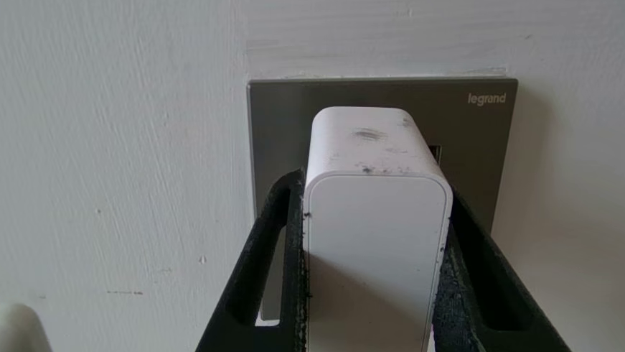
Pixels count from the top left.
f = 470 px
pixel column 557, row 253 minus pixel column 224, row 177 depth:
2.4 centimeters
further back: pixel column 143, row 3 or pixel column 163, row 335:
Pixel column 163, row 335
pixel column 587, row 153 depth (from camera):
16.4 centimeters
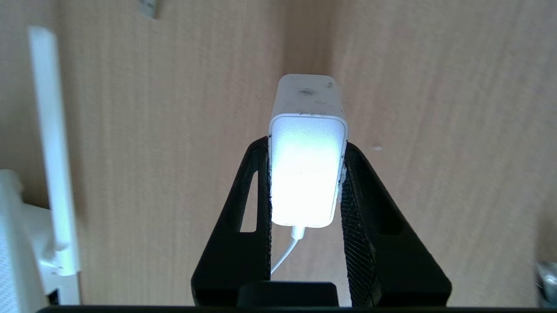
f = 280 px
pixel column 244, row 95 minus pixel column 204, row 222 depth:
-2.8 centimeters
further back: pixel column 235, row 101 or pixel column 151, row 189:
Pixel column 151, row 189
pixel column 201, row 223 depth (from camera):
20.8 centimeters
